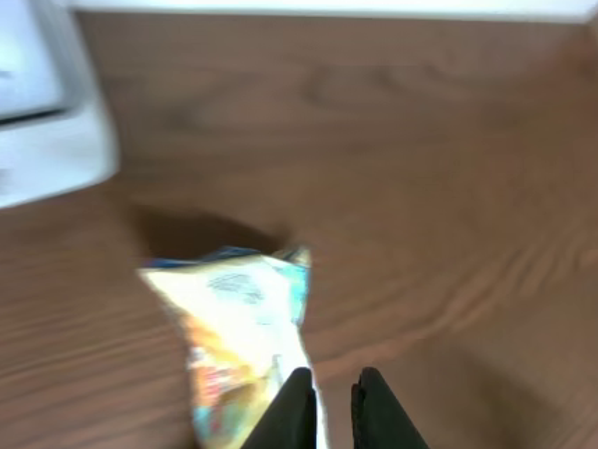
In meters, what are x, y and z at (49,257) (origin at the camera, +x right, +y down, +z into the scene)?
(-0.167, 0.022, 0.314)

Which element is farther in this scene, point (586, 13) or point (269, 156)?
point (586, 13)

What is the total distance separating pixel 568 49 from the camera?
0.661m

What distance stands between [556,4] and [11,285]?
74.2 cm

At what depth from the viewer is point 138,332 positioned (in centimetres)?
31.9

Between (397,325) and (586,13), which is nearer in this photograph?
(397,325)

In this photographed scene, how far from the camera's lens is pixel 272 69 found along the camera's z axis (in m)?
0.434

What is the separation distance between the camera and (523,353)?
441 mm

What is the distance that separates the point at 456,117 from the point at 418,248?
0.180 metres

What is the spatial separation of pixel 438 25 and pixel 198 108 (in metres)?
0.339

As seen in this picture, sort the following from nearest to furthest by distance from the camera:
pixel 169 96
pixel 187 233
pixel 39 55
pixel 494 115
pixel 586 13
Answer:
pixel 39 55
pixel 187 233
pixel 169 96
pixel 494 115
pixel 586 13

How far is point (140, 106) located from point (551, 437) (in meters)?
0.484

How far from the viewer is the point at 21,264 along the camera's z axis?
30.7cm

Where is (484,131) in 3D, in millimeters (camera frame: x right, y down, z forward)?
(220, -110, 525)

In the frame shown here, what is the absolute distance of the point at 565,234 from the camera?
0.522m

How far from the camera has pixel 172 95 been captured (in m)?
0.386

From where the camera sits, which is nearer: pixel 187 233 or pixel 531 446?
pixel 187 233

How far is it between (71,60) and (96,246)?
12.2 centimetres

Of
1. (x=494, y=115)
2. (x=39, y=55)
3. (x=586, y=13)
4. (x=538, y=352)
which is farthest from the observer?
(x=586, y=13)

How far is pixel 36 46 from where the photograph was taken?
0.908ft

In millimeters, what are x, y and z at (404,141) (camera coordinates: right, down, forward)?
(111, -87, 469)

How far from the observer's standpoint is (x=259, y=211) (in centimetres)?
38.3

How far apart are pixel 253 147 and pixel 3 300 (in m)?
0.214
